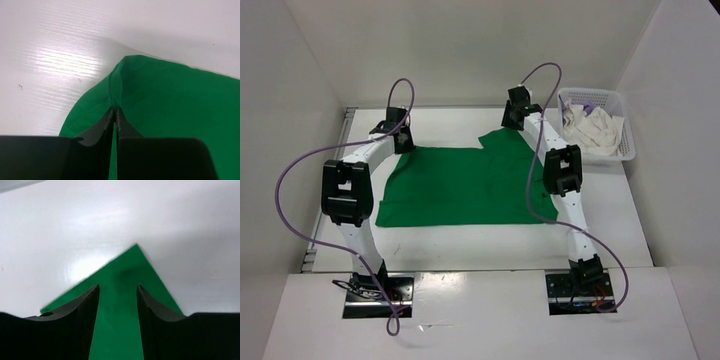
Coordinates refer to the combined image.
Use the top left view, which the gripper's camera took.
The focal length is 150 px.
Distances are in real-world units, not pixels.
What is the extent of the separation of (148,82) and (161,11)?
0.299 feet

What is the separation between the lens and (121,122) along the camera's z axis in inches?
4.10

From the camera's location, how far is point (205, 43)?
0.205m

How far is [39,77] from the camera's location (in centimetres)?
20.0

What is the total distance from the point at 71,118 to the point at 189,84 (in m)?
0.170

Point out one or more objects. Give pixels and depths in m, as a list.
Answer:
- green cloth [172, 102]: 0.215 m

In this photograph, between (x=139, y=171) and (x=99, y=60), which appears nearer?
(x=139, y=171)

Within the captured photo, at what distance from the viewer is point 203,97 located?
0.216 m

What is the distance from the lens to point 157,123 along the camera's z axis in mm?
219

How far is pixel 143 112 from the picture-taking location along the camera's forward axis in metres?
0.215

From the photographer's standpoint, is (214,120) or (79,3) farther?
(214,120)

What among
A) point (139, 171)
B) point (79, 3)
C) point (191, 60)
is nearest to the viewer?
point (139, 171)

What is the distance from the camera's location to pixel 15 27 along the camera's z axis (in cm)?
18.8

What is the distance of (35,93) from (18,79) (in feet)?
0.091

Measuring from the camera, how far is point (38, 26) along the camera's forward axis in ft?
0.621

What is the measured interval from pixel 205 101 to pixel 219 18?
111 mm

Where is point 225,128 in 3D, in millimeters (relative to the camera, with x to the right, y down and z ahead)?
(159, 58, 228)

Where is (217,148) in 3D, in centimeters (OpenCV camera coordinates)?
(15.2, 9.0, 23.3)
